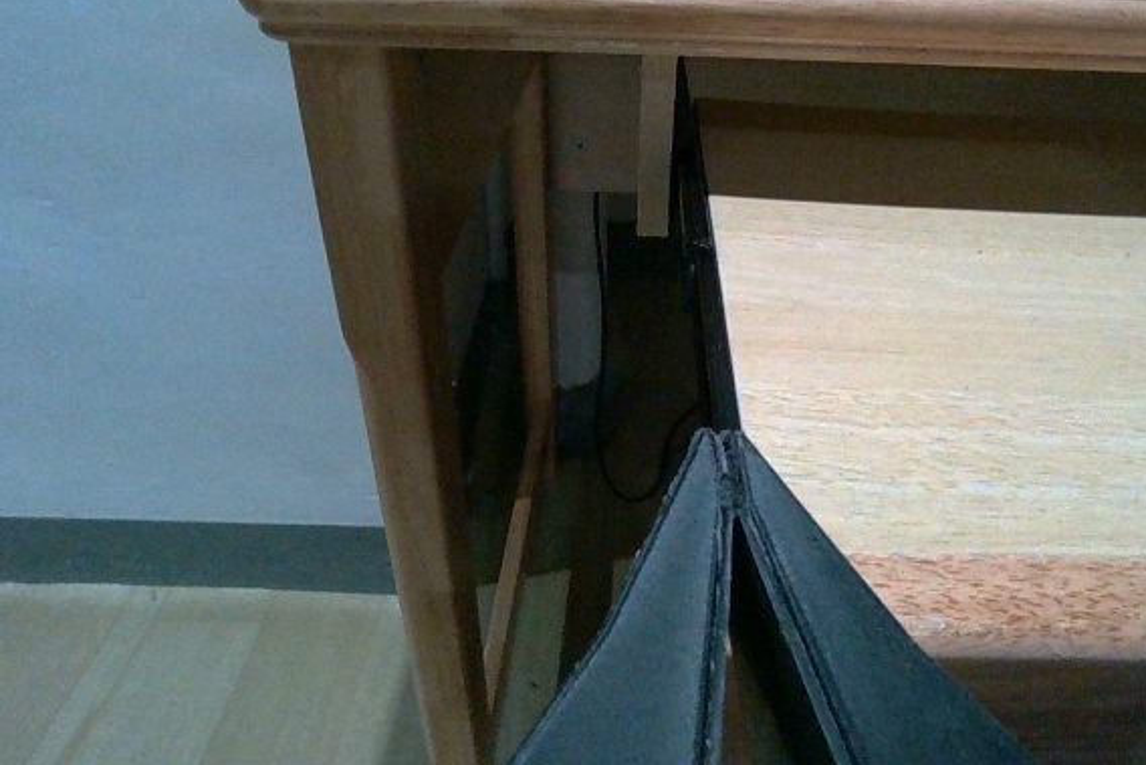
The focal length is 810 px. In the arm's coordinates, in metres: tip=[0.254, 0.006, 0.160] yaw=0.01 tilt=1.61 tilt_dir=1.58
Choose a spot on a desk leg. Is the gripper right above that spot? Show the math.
Desk leg: pixel (406, 128)
Going straight down, the gripper lands at: (686, 762)
Gap right in the image ~ -0.102 m
Gap up in the image ~ 0.232 m
Image right, in the arm's axes = (cos(yaw), sin(yaw)) = (cos(0.01), sin(0.01)) = (1.000, 0.010)
Image up, in the arm's axes = (-sin(yaw), cos(yaw)) = (-0.010, 1.000)
Move = gap right * image right + gap up * image up = -0.102 * (1.000, 0.010) + 0.232 * (-0.010, 1.000) = (-0.104, 0.231) m
Target = tip + move = (0.254, 0.006) + (-0.104, 0.231) = (0.150, 0.237) m
Length of the move = sqrt((-0.104)**2 + 0.231**2) = 0.253 m
Lined up (within 0.02 m)? 0.253 >= 0.02, so no
